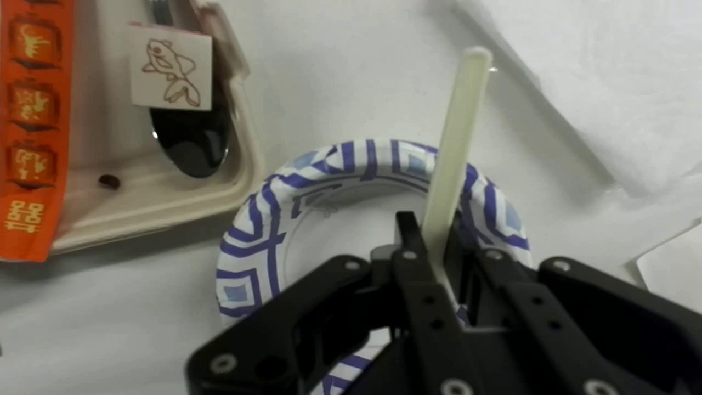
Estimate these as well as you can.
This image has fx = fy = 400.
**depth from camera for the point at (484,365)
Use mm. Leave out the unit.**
84

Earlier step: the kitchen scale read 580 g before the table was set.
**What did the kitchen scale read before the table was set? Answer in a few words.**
580 g

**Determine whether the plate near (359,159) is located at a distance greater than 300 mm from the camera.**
No

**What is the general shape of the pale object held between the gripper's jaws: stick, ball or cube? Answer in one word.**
Stick

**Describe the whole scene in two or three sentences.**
A black gripper holds a pale, slender stick-like item above a round plate with a blue and white patterned rim. To the left is a beige tray with a dark, shiny utensil, a small white block with a fish drawing and an orange wrapper beside it. White paper or cloth lies on the white surface at the upper right.

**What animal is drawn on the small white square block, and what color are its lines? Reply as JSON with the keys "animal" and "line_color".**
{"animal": "fish", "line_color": "brown"}

